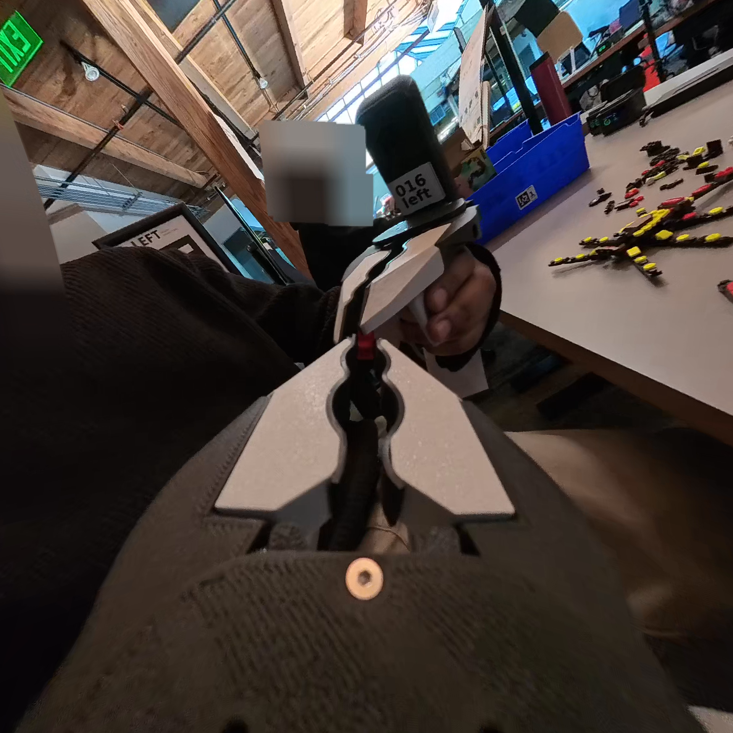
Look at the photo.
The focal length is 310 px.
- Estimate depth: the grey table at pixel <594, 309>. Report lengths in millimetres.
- 289 mm.
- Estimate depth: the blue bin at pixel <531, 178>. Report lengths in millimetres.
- 621 mm.
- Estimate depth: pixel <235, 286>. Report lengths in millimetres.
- 401 mm.
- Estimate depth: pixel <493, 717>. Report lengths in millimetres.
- 38 mm.
